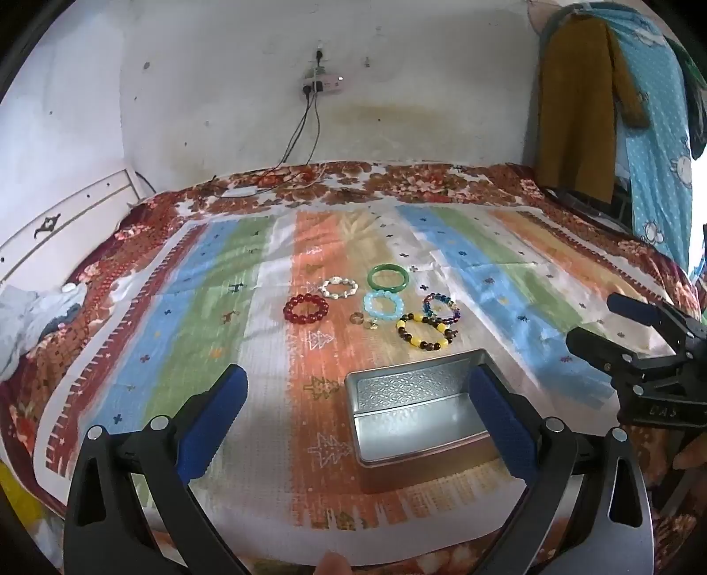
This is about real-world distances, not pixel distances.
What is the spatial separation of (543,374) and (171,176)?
1465mm

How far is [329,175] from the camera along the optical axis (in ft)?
3.431

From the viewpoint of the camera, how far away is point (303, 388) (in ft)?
0.968

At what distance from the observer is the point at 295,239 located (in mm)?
638

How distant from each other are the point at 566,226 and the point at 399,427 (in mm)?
1030

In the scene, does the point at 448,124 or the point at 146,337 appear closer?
the point at 146,337

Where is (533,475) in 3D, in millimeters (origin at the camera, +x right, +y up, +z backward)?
(49, -51, -51)

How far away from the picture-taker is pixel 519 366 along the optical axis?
29.5cm

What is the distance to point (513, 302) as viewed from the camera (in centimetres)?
43.4

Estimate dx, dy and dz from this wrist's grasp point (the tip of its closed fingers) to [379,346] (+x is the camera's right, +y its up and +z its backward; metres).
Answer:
(0.029, -0.037, -0.225)

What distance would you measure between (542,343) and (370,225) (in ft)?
1.673

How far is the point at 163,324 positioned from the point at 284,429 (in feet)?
0.984

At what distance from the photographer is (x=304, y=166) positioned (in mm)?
1066

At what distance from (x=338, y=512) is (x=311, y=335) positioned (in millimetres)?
242

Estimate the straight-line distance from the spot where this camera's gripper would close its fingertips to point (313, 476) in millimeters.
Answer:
155

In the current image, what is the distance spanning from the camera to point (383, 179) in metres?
1.020

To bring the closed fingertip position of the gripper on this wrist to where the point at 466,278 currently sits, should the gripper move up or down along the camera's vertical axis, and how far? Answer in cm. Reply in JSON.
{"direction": "up", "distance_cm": 6.1}

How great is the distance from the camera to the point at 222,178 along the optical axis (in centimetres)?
101.7

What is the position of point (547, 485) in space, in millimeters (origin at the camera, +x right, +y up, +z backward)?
(47, -48, -42)

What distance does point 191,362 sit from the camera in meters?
0.313

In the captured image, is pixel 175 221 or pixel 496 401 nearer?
pixel 496 401

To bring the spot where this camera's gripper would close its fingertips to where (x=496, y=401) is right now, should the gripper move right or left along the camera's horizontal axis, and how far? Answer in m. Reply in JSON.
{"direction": "right", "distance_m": 0.051}

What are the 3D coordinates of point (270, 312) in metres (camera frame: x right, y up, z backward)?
(-0.138, -0.032, -0.411)

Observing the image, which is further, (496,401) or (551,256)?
(551,256)

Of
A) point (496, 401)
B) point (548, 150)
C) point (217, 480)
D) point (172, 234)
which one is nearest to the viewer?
point (496, 401)

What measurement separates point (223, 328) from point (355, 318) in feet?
0.672

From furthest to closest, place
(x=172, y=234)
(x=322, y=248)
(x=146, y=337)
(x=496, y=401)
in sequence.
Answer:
(x=172, y=234) > (x=322, y=248) > (x=146, y=337) > (x=496, y=401)
